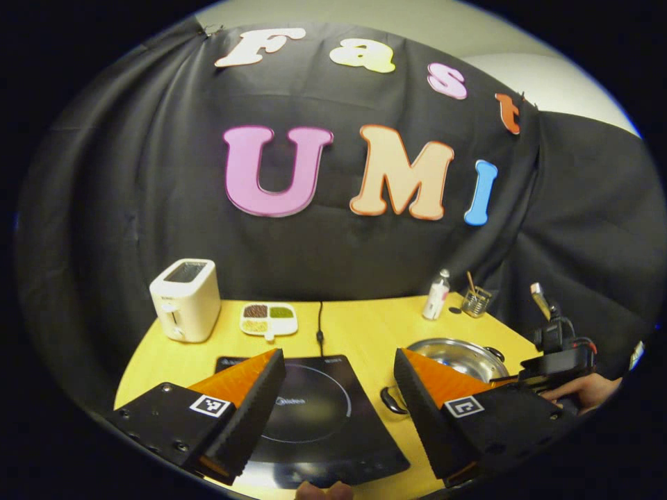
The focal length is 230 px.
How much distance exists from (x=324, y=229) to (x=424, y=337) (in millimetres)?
452

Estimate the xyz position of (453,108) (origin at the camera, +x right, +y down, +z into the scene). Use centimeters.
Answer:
(41.0, -56.4, 53.6)

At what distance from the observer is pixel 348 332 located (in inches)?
21.88

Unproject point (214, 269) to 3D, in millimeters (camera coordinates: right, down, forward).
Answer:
(-321, 59, 535)

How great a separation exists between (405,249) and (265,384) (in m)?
0.676

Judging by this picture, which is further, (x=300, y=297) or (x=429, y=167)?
(x=300, y=297)

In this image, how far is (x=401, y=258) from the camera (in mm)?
720

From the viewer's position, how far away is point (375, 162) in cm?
56.0

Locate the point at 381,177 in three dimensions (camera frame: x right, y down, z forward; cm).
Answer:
(13.1, -23.1, 58.0)

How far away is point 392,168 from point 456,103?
0.427 meters

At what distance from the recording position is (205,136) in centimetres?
46.7

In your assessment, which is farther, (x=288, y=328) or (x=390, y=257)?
(x=390, y=257)

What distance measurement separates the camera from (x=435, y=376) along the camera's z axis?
0.314 feet

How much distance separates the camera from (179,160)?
0.472 metres

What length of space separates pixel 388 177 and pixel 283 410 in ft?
2.145

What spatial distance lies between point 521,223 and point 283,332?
1139 millimetres

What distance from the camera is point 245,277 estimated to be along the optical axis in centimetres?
64.1

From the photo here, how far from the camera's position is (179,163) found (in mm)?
476

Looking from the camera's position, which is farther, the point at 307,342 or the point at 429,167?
the point at 429,167

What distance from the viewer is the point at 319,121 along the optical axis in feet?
1.658

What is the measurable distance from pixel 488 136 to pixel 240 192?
35.45 inches
